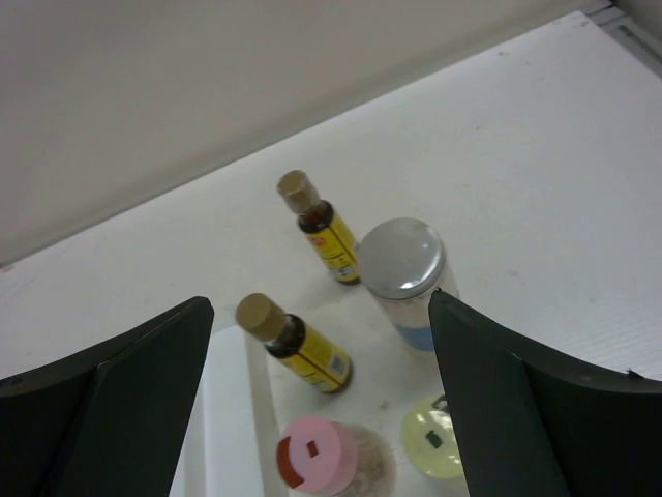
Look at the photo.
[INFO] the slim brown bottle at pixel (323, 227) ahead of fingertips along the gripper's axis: 6.7 inches
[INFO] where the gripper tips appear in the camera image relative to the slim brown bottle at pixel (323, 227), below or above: below
